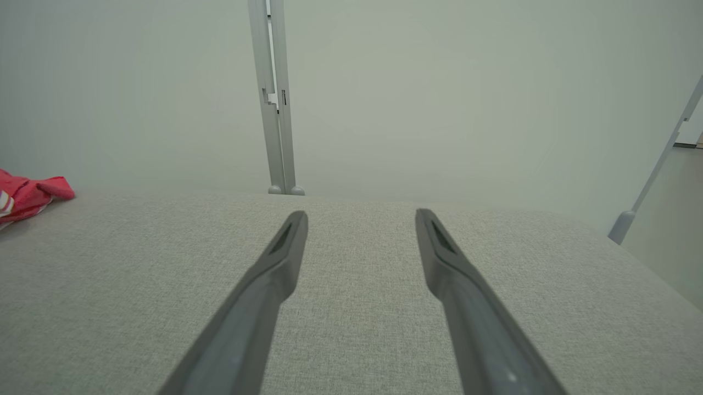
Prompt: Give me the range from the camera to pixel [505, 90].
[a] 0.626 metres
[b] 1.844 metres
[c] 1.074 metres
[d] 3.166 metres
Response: a

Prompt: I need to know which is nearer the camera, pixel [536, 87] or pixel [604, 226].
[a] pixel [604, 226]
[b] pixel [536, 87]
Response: b

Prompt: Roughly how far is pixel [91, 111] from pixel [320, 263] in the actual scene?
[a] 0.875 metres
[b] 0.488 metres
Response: a

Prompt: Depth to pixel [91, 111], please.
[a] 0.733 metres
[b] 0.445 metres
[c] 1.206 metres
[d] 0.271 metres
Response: a

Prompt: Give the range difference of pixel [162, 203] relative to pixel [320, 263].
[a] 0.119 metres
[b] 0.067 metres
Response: a

